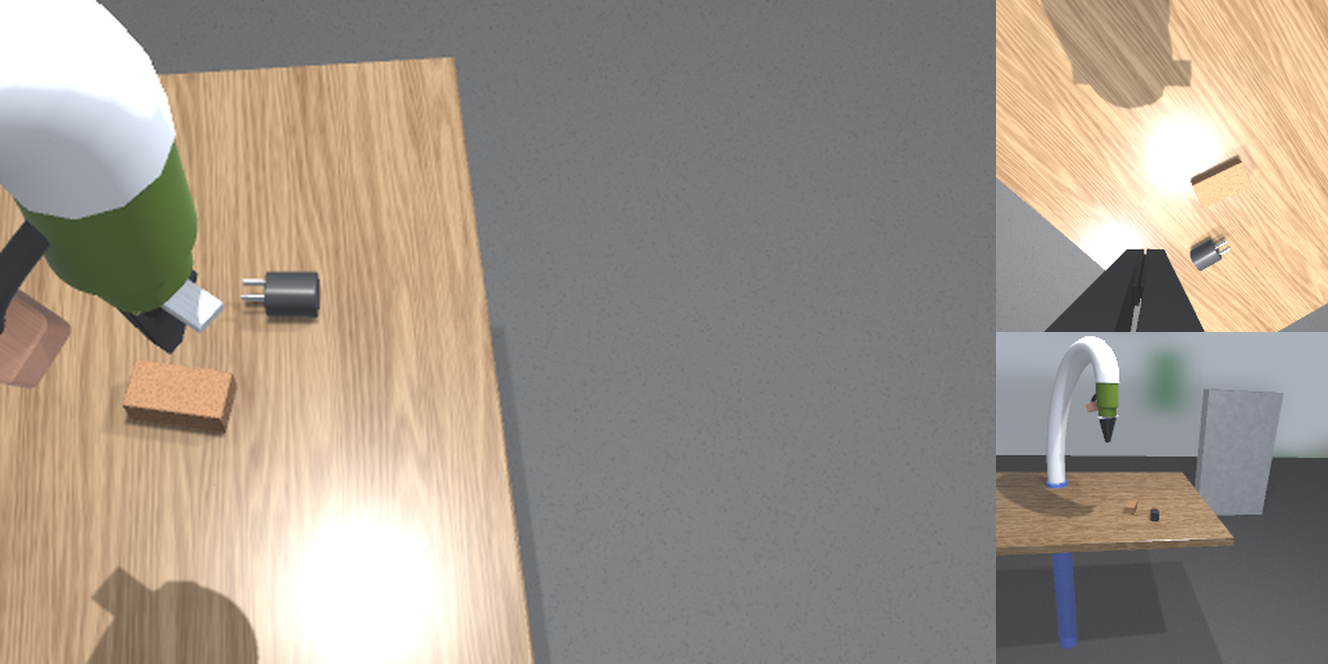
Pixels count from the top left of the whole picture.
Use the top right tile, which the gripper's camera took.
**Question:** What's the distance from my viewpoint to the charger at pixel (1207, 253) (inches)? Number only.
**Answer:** 13.4

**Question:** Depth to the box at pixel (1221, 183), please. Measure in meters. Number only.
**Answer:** 0.325

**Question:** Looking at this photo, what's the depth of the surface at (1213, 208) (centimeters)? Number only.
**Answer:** 36.0

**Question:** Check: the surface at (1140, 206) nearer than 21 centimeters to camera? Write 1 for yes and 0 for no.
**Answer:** 0

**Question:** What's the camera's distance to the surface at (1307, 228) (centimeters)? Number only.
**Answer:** 36.0

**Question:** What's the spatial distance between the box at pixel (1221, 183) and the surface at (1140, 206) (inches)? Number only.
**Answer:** 4.8

